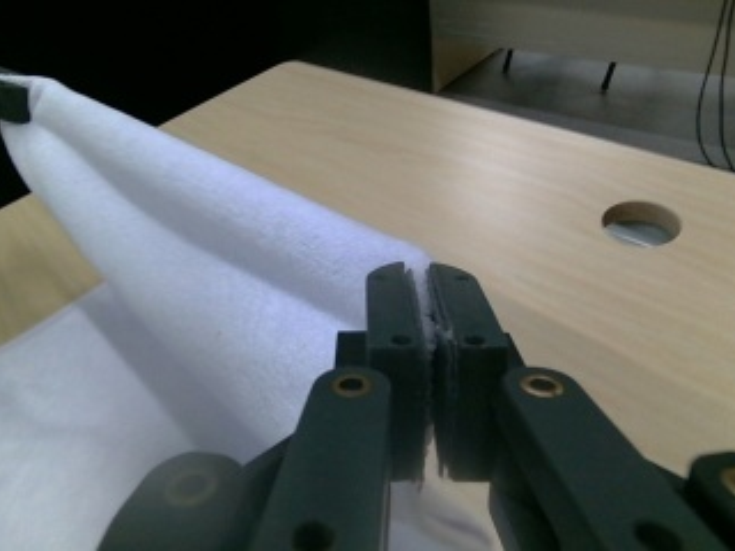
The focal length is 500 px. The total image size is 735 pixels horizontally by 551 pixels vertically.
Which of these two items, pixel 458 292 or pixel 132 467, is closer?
pixel 458 292

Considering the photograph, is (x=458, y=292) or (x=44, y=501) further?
(x=44, y=501)

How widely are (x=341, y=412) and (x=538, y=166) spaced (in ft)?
1.302

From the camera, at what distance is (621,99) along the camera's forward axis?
1.628 meters

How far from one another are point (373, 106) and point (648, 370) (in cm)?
40.5

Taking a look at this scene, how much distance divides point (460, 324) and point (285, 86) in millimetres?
635

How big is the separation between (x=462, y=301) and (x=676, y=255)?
0.288 metres

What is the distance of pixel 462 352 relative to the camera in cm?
7.6

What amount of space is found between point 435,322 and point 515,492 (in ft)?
0.108

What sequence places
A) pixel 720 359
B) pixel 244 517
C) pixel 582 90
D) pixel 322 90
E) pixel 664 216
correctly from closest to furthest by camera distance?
pixel 244 517 < pixel 720 359 < pixel 664 216 < pixel 322 90 < pixel 582 90

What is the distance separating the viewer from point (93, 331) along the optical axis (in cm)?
38.2

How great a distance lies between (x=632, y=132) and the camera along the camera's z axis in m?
1.495

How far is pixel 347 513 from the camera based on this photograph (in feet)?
0.159

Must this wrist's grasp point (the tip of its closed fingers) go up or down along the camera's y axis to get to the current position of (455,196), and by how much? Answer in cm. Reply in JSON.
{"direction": "up", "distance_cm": 7.1}

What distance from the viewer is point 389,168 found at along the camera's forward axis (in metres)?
0.457

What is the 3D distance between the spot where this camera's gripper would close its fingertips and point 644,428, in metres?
0.195

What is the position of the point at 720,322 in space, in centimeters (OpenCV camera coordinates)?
(19.8, 2.6, 27.6)

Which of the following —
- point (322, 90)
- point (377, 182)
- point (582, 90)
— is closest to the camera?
point (377, 182)

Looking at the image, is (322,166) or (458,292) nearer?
(458,292)

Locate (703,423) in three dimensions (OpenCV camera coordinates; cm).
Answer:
(16.4, 7.2, 23.9)

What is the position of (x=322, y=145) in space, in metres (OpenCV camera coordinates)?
(-0.046, -0.133, 0.514)

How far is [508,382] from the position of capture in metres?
0.069

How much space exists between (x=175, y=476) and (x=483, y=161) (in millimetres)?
417

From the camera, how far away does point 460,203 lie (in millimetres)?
401

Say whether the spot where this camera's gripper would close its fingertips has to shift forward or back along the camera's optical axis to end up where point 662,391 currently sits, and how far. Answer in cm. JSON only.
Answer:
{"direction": "forward", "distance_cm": 14.2}

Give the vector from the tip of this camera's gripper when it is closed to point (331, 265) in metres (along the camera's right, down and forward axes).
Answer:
(-0.020, -0.009, 0.021)

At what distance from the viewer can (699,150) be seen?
1366mm
